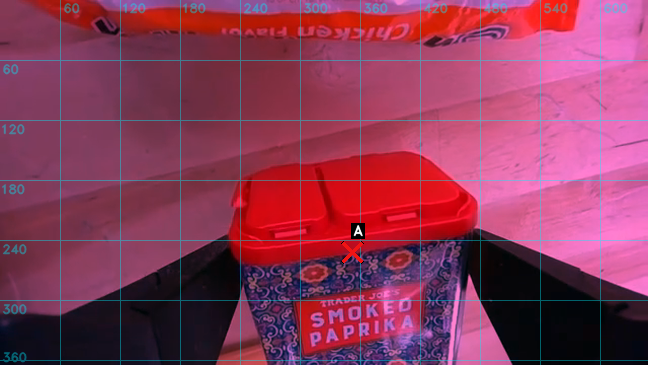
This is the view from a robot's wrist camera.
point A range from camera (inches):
3.2
